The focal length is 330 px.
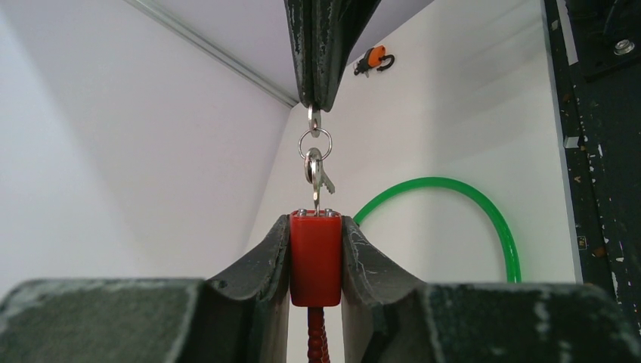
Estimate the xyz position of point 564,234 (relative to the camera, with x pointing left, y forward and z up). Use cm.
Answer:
(-21.3, 28.4, -4.6)

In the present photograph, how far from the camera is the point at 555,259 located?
0.924ft

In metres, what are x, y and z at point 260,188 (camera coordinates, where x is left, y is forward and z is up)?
(0.175, 0.914, -0.018)

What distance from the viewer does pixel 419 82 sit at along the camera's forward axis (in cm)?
55.0

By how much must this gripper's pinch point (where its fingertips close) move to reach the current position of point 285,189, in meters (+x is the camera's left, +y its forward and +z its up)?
(0.089, 0.645, 0.000)

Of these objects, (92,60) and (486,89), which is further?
(92,60)

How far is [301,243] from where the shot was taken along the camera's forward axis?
107 millimetres

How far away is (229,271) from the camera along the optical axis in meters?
0.083

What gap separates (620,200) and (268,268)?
0.309 meters

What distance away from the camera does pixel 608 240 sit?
0.256 meters

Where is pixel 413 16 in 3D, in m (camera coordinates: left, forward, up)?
(-0.188, 0.668, 0.344)

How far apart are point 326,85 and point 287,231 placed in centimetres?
5.7

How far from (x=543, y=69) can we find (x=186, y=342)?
1.496ft

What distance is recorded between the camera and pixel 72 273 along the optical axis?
0.617 meters

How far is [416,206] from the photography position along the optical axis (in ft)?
1.424

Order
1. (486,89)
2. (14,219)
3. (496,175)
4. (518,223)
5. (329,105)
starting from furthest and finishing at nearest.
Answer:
(14,219) → (486,89) → (496,175) → (518,223) → (329,105)

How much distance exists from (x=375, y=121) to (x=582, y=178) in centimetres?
35.8

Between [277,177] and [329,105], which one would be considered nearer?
[329,105]

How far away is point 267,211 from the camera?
2.699 ft

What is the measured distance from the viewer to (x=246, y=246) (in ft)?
2.731

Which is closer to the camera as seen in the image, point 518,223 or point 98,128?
point 518,223

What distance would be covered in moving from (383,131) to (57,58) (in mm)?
702

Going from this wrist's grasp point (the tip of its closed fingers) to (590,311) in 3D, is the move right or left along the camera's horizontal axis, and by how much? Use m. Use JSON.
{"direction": "right", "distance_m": 0.029}

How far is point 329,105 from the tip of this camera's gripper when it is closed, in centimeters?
5.2

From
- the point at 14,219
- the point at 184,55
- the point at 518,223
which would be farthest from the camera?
the point at 184,55

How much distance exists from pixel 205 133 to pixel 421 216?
63.7 centimetres

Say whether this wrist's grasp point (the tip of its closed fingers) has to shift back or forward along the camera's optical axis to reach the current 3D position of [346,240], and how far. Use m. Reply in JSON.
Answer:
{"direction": "back", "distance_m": 0.039}
